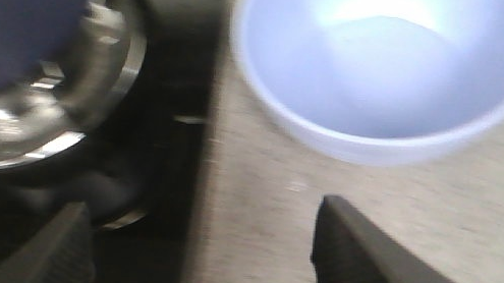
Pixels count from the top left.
Tell me the sideways offset of the bowl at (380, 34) relative to the end effector. Give it in inches. About 4.6in to the right, I think.
how much further forward from the fingertips to the bowl
Give it in inches. About 8.8in, forward only.
